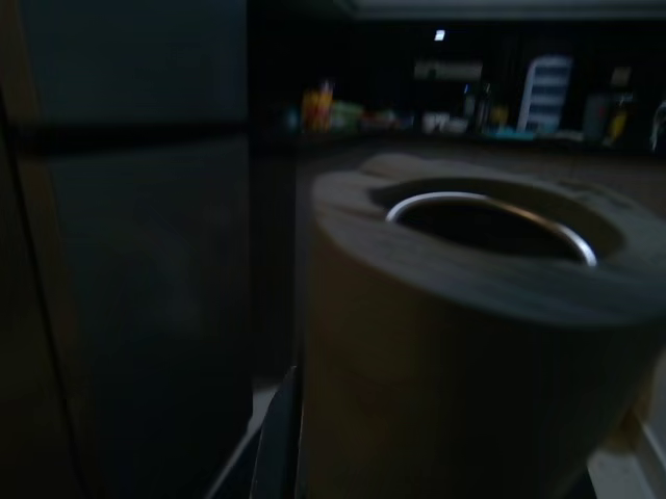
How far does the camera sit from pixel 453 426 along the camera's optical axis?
75 millimetres

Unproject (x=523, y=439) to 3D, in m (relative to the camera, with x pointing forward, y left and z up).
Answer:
(0.073, -0.033, -0.034)

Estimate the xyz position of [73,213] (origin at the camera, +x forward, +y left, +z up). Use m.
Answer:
(0.523, 0.321, 0.036)

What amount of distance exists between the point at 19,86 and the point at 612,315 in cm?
56.7

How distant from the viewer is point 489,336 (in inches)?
2.62

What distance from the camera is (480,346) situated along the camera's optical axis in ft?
0.222

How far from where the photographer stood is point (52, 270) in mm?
530

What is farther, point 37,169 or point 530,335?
point 37,169

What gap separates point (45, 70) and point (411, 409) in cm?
54.8

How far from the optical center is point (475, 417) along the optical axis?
73 millimetres

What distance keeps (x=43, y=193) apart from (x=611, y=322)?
0.578 m

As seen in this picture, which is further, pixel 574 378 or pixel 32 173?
pixel 32 173

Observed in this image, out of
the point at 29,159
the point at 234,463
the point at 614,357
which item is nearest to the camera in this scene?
the point at 614,357

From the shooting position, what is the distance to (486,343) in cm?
6.7

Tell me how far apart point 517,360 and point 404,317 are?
0.019 metres

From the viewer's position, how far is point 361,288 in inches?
2.88

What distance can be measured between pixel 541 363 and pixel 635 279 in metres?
0.023

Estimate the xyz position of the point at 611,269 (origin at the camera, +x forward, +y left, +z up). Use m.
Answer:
(0.075, -0.049, -0.005)

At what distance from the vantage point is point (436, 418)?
75 millimetres

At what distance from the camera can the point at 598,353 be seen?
0.210 ft

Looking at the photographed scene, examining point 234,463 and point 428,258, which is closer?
point 428,258

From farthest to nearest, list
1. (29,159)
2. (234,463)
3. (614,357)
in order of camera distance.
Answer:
(234,463)
(29,159)
(614,357)
